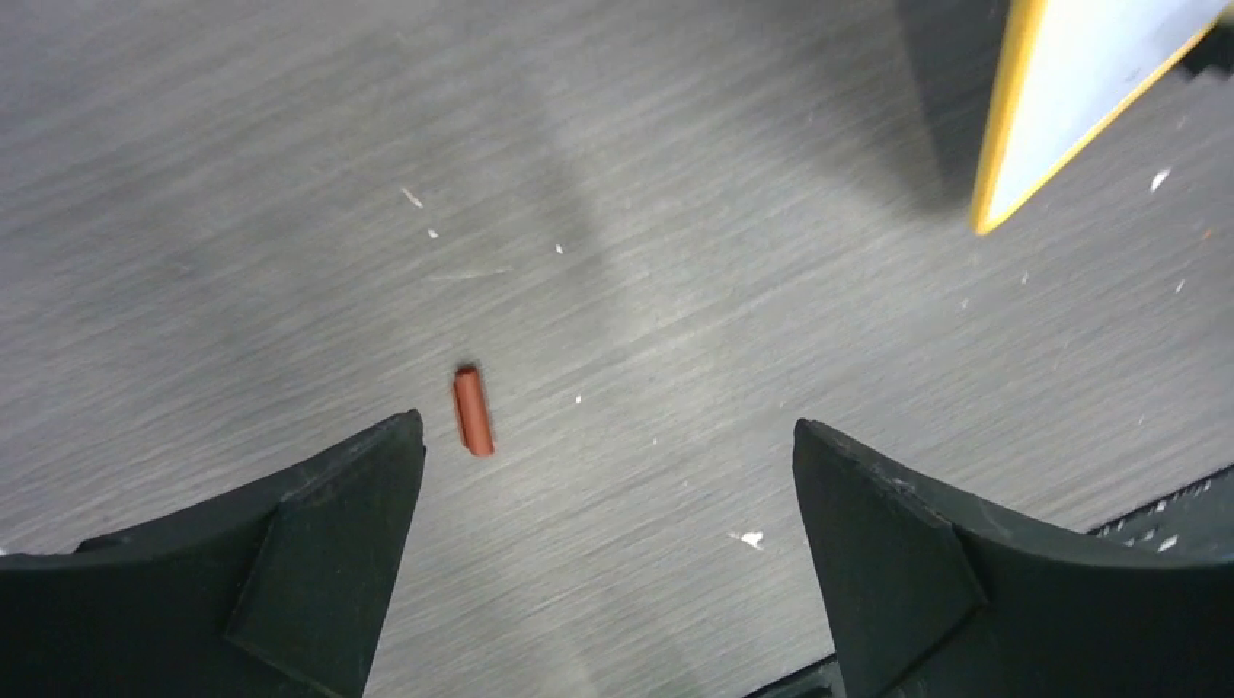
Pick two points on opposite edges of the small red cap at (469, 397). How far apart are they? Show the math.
Physical size: about 4.6 cm
Edges: (463, 362), (480, 456)
Size in the image = sqrt((480 - 463)^2 + (456 - 362)^2) = 96 px
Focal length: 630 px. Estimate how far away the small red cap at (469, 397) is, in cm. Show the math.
Distance from the camera = focal length * physical size / size in the image = 630 * 4.6 / 96 = 30.2 cm
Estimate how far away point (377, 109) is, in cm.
25.9
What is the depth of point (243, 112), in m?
0.252
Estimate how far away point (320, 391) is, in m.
0.288
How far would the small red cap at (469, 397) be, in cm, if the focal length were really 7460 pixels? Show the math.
Distance from the camera = focal length * physical size / size in the image = 7460 * 4.6 / 96 = 357.5 cm
